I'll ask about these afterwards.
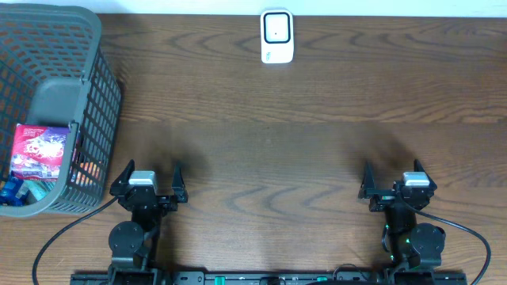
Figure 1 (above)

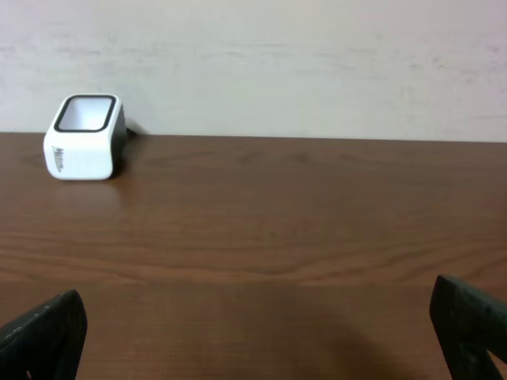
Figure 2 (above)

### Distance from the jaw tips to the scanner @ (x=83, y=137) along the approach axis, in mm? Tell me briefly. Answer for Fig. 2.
About 345 mm along the axis.

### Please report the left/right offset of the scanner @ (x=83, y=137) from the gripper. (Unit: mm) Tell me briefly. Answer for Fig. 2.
Something like 211 mm left.

